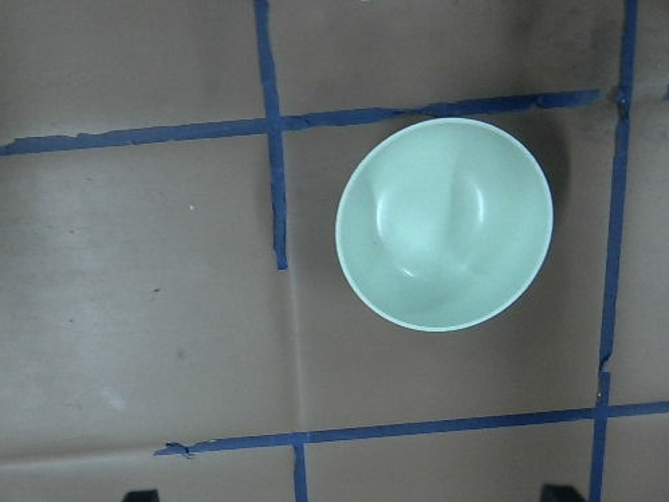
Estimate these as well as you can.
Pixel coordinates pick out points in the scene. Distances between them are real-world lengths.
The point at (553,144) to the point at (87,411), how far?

That's roughly 38.7 cm.

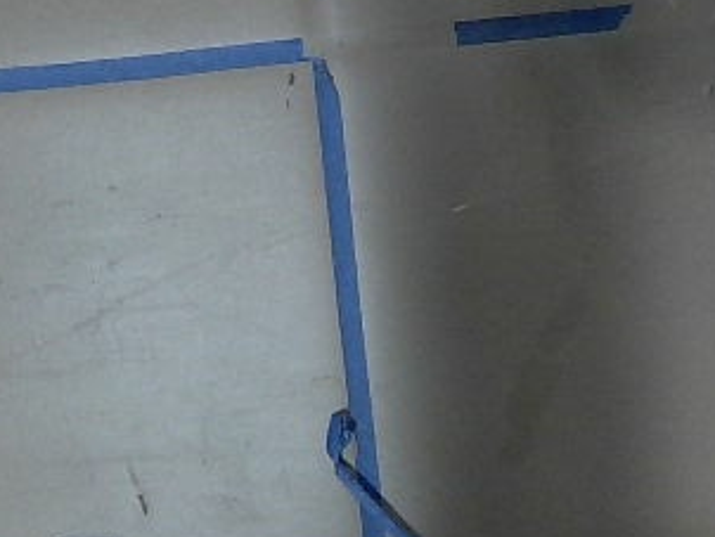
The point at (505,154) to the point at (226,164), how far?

That's roughly 11.8 cm.

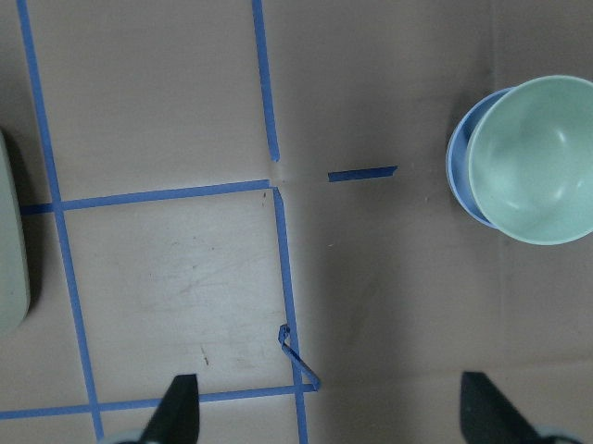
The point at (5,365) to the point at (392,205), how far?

That's roughly 47.3 cm.

